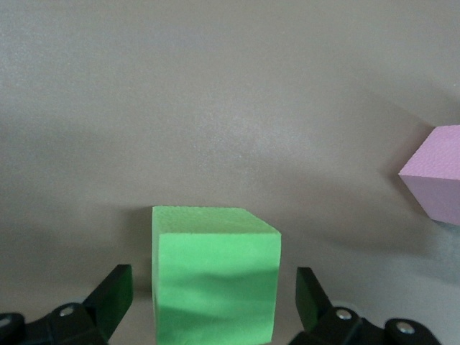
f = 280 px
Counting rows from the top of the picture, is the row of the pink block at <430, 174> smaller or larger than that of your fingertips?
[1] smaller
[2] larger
[1]
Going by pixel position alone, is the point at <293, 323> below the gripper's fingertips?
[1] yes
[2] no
[1]
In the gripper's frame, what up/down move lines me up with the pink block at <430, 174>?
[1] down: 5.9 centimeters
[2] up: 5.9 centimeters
[2]
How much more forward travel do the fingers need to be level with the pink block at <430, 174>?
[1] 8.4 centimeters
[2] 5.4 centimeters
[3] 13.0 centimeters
[2]
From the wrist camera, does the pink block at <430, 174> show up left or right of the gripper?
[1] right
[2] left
[1]
